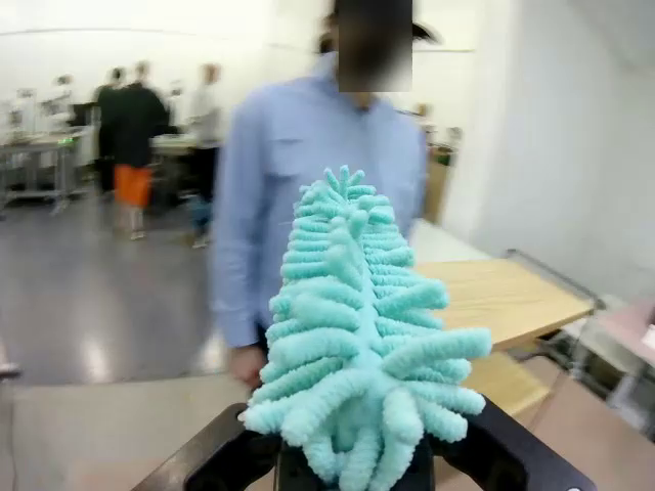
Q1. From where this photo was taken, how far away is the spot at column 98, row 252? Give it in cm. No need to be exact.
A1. 300

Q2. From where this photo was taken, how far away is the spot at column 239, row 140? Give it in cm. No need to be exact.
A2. 68

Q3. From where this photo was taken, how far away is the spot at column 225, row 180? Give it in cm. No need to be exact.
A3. 72

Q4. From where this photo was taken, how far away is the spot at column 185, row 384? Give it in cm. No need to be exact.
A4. 181

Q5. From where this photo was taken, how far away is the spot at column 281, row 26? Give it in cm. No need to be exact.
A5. 502

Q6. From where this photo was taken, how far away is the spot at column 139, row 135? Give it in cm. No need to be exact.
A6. 295

